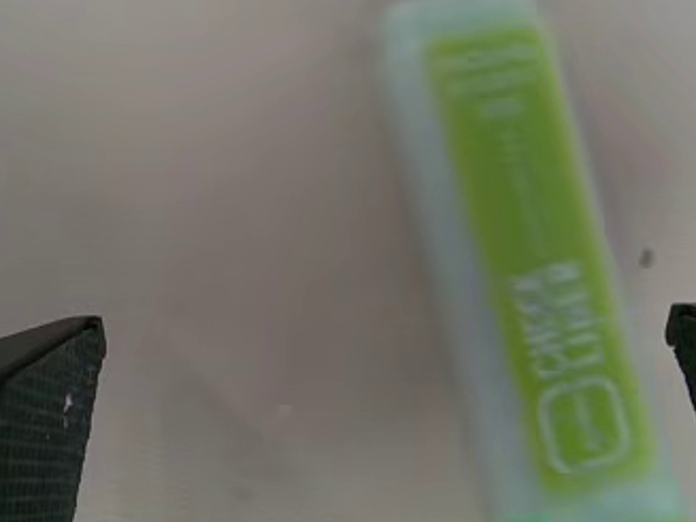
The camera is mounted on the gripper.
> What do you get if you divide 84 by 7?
84 divided by 7 is 12.
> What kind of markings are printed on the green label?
White lettering and a rounded outline
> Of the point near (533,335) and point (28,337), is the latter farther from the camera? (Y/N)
N
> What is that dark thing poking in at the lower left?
It looks like a fingertip of the gripper holding the camera.
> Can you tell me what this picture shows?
A blurry close-up shows a long, pale object with a green label lying on a plain light surface, with dark gripper fingertips at the left and right edges.
